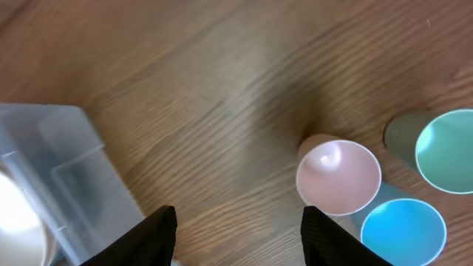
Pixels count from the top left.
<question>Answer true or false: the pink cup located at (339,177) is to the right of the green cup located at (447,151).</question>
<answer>false</answer>
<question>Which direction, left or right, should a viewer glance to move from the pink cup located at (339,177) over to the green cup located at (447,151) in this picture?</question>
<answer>right</answer>
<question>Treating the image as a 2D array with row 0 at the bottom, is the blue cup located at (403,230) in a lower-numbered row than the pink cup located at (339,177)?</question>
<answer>yes</answer>
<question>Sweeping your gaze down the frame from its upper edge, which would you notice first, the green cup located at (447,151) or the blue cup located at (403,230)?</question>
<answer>the green cup</answer>
